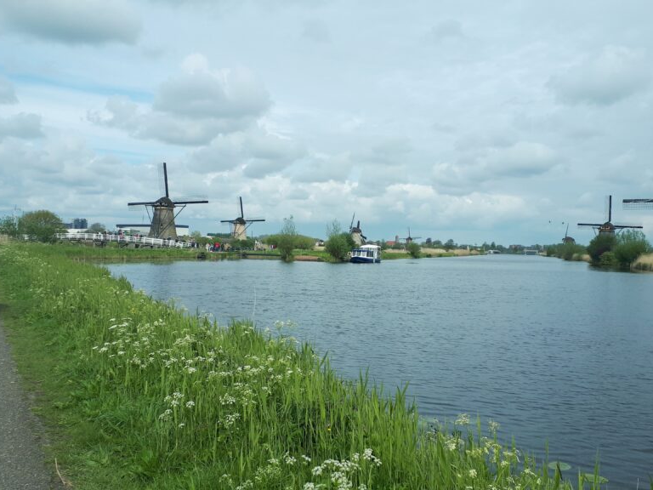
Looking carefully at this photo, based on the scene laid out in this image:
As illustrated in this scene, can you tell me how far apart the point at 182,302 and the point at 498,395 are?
16.1 metres

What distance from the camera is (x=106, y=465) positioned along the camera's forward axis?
5.30 metres

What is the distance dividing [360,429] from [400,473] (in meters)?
0.71

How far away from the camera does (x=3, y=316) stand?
13873mm

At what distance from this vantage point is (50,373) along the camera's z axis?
8.44 m

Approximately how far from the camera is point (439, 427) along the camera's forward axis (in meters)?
7.14

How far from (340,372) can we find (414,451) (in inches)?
309

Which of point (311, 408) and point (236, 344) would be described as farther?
point (236, 344)

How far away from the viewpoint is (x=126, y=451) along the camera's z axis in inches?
223

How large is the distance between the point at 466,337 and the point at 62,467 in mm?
15503

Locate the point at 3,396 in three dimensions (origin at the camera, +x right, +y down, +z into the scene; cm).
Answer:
(-384, 181, 717)

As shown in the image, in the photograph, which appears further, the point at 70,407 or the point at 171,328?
the point at 171,328

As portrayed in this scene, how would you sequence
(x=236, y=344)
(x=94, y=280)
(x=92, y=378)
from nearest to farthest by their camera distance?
(x=92, y=378)
(x=236, y=344)
(x=94, y=280)

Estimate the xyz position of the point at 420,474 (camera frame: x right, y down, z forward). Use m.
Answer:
(0.80, 1.94, 5.01)

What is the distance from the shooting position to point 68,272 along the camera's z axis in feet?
71.1

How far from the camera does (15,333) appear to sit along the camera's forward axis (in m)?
11.6

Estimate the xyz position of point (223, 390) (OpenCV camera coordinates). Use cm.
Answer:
(-117, 166, 678)

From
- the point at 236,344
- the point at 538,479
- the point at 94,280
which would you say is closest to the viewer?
the point at 538,479

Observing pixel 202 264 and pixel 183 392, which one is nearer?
pixel 183 392

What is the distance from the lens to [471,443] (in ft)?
19.7

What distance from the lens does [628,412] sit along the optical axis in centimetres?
1128

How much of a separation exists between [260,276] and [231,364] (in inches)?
1612

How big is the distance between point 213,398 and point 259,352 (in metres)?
2.42
